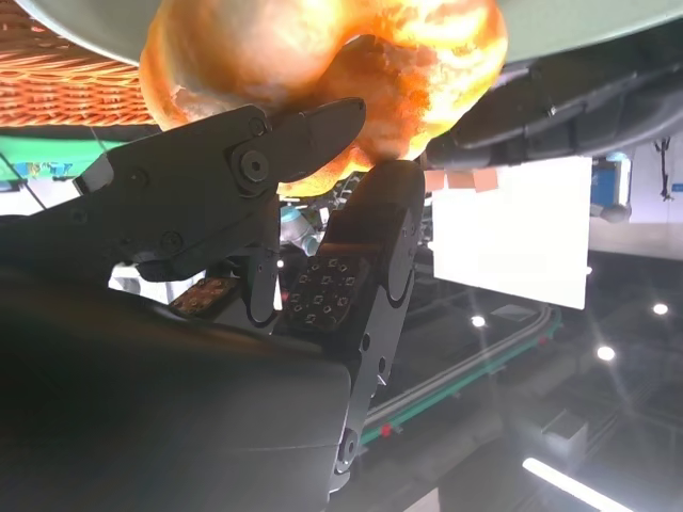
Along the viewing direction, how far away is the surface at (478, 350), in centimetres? 453.9 cm
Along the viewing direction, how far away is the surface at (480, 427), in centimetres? 357.9 cm
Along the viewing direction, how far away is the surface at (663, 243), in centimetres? 438.7 cm
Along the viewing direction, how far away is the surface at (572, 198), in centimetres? 217.2 cm
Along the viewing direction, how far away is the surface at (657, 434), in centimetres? 325.3 cm
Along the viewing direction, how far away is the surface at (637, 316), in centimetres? 456.7 cm
